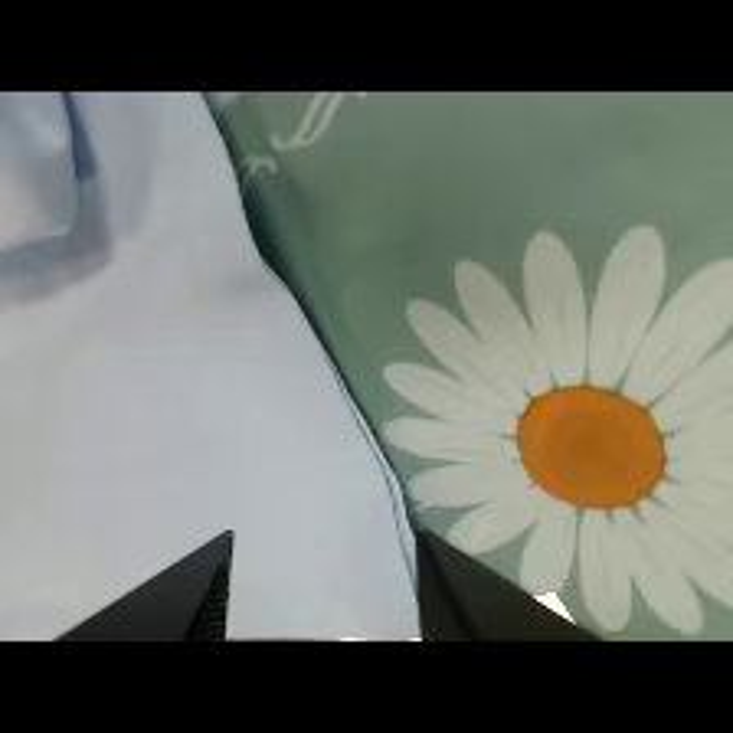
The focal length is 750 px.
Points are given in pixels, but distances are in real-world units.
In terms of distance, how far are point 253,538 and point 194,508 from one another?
30 millimetres

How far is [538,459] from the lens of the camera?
8.69 inches

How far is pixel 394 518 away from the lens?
267mm

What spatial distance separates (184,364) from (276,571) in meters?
0.094

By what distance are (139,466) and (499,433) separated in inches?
6.64

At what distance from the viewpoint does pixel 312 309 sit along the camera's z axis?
242 mm

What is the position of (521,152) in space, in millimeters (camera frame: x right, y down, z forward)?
(51, -64, 189)

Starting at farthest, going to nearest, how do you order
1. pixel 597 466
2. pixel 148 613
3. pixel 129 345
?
pixel 129 345 > pixel 597 466 > pixel 148 613

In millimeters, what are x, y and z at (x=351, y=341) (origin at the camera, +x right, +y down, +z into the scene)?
(11, -21, 240)

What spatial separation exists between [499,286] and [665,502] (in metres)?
0.075

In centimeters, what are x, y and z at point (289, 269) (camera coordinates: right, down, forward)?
(-0.9, -4.4, 24.0)

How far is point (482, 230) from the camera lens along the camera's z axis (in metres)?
0.202

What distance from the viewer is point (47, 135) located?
0.888ft

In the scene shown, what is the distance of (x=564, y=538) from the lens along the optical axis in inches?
8.92

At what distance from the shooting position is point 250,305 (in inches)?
10.06

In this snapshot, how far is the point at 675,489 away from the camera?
0.205m

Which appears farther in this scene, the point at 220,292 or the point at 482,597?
the point at 220,292

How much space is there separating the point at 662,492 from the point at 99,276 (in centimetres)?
20.9

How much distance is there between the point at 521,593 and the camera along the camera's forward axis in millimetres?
152

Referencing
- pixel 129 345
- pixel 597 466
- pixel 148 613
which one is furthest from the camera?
pixel 129 345

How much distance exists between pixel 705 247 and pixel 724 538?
0.080 metres

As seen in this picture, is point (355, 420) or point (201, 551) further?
point (355, 420)

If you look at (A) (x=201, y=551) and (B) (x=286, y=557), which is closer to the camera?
(A) (x=201, y=551)
